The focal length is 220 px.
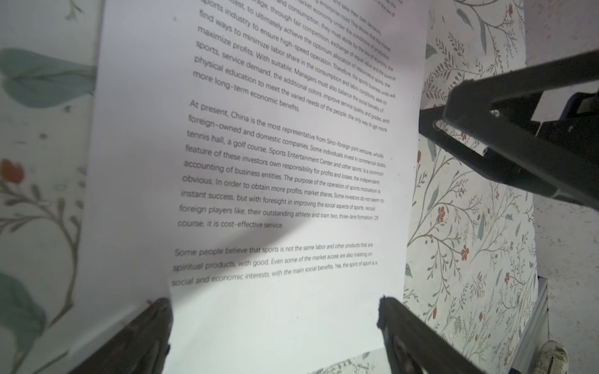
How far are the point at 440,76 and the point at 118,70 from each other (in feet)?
0.835

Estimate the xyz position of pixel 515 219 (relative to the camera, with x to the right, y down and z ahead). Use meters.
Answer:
(0.330, 0.047, 0.368)

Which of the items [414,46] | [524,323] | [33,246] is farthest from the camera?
[524,323]

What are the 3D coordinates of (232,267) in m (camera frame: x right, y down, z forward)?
(-0.035, 0.039, 0.109)

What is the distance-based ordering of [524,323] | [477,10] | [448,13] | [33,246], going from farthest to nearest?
[524,323], [477,10], [448,13], [33,246]

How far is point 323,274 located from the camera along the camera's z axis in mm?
145

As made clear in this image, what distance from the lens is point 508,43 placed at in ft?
1.032

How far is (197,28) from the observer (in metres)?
0.095

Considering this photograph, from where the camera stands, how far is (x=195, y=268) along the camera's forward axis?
0.098 metres

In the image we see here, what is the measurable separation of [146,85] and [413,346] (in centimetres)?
13.5

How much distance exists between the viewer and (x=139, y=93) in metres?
0.083

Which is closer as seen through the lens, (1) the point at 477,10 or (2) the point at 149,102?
(2) the point at 149,102

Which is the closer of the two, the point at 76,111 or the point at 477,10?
the point at 76,111

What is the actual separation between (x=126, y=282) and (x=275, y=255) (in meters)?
0.070

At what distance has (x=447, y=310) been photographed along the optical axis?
0.252 m

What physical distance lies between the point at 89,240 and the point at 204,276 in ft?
0.156

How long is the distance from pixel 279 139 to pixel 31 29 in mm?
100

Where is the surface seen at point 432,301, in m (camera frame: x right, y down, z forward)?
(0.132, 0.108, 0.231)

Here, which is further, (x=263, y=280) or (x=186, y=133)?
(x=263, y=280)

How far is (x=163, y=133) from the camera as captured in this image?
0.089 m

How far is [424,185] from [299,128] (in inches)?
5.73

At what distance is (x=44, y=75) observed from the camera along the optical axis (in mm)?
67

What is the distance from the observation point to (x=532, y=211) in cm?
41.3
